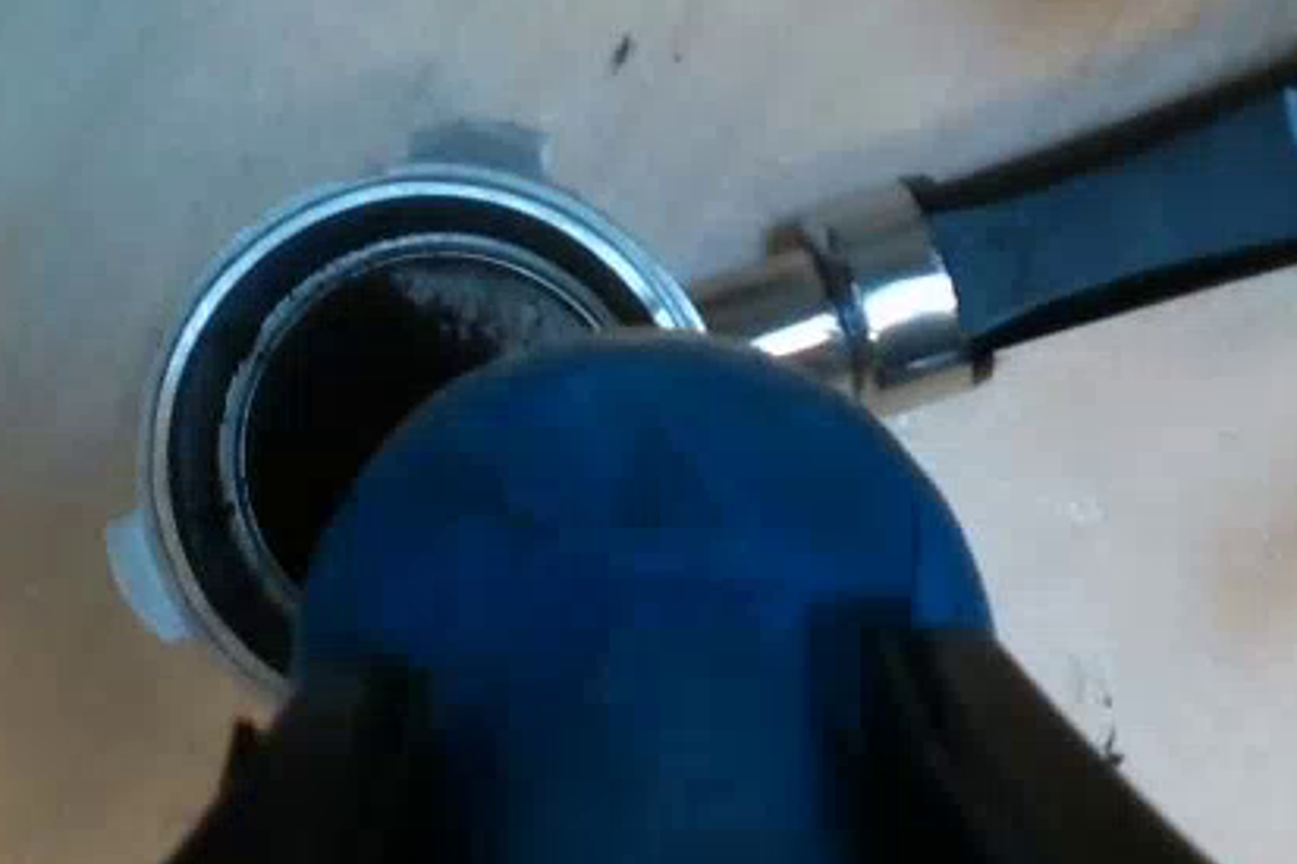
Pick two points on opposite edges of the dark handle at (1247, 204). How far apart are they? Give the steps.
Actual size ~ 2.1 cm
Edge pixels: (1212, 95), (1268, 265)
Size in the image = sqrt((1268 - 1212)**2 + (265 - 95)**2) = 179 px
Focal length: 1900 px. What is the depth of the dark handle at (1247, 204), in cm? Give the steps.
Depth = focal length * actual size / size in the image = 1900 * 2.1 / 179 = 22.3 cm
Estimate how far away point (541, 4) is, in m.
0.23
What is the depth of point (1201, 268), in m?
0.22
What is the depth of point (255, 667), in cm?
19.1
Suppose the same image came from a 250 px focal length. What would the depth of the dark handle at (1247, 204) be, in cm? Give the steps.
Depth = focal length * actual size / size in the image = 250 * 2.1 / 179 = 2.9 cm
